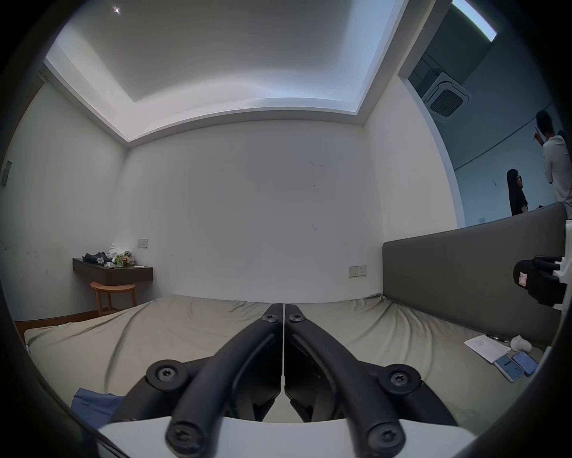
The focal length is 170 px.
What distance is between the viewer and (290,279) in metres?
1.379

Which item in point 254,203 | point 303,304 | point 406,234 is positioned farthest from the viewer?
point 254,203

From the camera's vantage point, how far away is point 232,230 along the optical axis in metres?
1.435

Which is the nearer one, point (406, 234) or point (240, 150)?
point (406, 234)

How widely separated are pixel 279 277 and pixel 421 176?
134.1 centimetres

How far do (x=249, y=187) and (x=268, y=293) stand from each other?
95.6 centimetres

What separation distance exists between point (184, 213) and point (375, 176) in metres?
1.935

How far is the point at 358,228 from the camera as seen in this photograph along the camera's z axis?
144.6 cm

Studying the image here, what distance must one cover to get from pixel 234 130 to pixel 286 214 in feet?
3.653

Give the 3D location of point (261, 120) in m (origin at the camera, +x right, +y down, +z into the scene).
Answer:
(-0.274, -1.208, 1.608)

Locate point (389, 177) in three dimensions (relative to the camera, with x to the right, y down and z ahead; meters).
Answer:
(0.920, -0.470, 1.287)

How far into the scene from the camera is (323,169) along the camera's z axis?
5.018 feet

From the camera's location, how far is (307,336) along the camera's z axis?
0.071m

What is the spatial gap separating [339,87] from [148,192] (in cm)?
251.0

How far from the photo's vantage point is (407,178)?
1039mm

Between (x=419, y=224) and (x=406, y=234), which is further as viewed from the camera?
(x=406, y=234)

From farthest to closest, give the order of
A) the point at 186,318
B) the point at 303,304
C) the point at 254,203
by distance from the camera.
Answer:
the point at 254,203 > the point at 303,304 > the point at 186,318

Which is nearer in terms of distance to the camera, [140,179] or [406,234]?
[406,234]

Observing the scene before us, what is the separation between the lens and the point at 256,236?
56.25 inches

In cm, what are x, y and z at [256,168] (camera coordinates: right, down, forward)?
(-28.5, -57.7, 152.3)

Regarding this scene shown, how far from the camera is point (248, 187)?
1.494 meters

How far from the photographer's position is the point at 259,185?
1.498 m

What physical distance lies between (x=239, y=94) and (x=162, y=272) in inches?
84.24
